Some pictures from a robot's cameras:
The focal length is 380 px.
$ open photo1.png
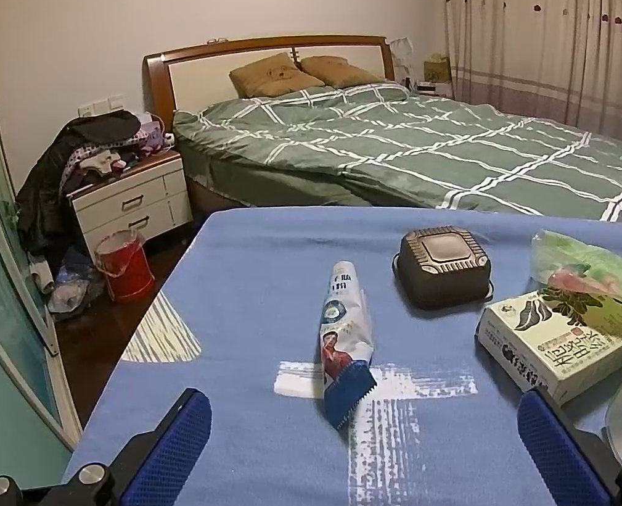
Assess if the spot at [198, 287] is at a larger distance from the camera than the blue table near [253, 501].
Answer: Yes
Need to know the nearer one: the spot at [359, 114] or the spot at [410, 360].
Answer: The spot at [410, 360]
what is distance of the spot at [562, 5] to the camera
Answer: 197.9 centimeters
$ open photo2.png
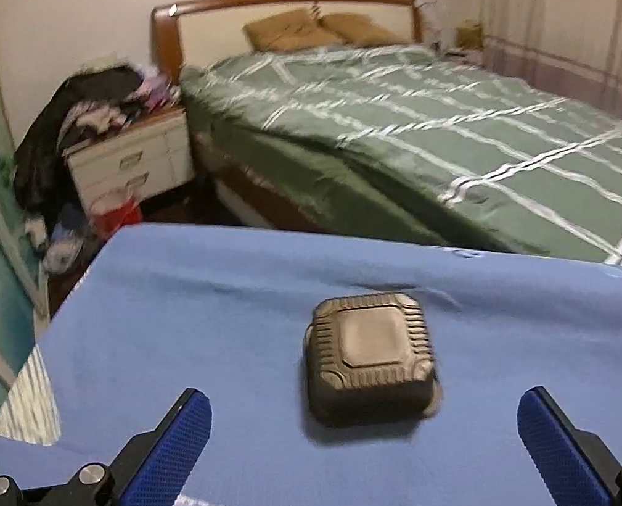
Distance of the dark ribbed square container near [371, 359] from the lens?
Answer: 18.3 centimeters
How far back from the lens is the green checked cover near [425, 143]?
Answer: 93.7 centimeters
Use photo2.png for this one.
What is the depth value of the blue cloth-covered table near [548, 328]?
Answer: 21.1 centimeters
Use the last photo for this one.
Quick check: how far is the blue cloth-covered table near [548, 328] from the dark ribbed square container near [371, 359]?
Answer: 12.9 centimeters
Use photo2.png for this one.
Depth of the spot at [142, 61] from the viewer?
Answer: 171.0 centimeters
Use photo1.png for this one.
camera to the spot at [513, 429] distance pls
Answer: 16.9 centimeters
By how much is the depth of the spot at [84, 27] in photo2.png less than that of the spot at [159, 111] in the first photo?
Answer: 46.1 centimeters
